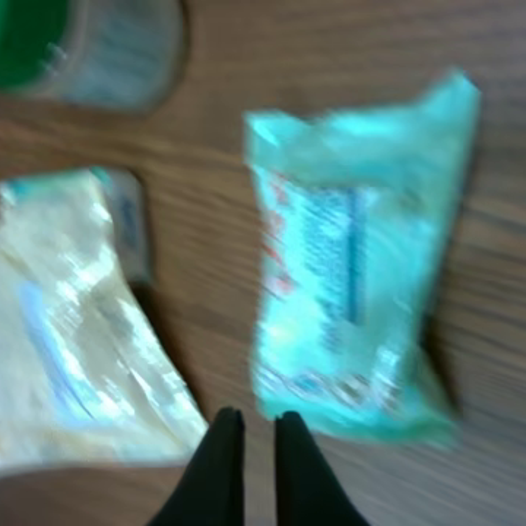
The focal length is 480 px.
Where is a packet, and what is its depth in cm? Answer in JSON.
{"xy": [358, 170], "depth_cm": 14.8}
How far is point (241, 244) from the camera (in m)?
0.209
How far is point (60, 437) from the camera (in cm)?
25.1
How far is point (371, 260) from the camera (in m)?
0.148
